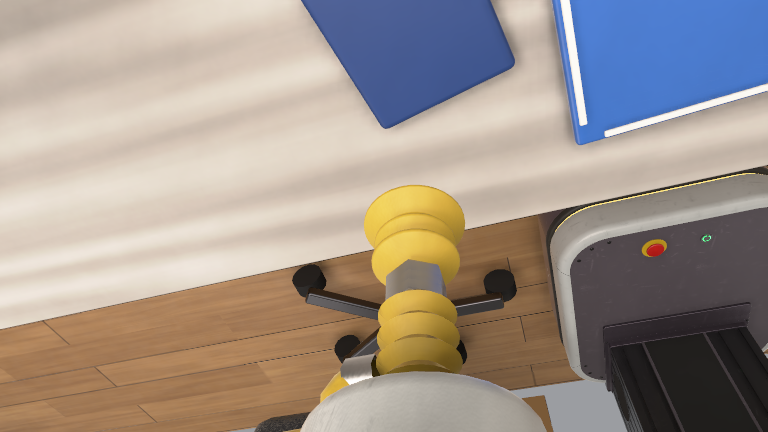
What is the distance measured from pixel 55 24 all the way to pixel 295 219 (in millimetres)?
168

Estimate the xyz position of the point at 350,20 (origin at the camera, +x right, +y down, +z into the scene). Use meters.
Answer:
(-0.016, -0.096, 0.246)

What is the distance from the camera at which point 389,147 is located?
300 millimetres

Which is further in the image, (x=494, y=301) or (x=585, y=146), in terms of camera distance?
(x=494, y=301)

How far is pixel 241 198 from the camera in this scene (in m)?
0.33

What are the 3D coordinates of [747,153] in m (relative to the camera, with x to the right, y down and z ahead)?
(0.214, -0.037, 0.297)

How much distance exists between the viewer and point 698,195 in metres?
0.99

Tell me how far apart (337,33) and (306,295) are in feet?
3.86

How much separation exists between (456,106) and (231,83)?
125mm

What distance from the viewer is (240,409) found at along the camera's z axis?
1927 millimetres

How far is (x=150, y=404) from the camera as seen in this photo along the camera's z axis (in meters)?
1.92

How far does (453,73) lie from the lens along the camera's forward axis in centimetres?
26.2

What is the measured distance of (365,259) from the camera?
4.630ft

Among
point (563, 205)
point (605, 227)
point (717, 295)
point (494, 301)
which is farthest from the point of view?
point (494, 301)

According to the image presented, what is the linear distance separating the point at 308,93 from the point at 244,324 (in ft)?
4.74

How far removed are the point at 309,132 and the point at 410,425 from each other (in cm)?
24.8

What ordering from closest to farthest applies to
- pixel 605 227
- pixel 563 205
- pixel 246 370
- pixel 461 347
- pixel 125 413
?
pixel 563 205
pixel 605 227
pixel 461 347
pixel 246 370
pixel 125 413

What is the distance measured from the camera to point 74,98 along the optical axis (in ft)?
0.93

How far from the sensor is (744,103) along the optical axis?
27.7cm

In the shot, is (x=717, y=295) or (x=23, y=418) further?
(x=23, y=418)

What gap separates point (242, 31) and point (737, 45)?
24.7 centimetres

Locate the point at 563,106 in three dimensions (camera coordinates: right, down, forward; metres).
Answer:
(0.100, -0.061, 0.281)

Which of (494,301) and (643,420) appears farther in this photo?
(494,301)
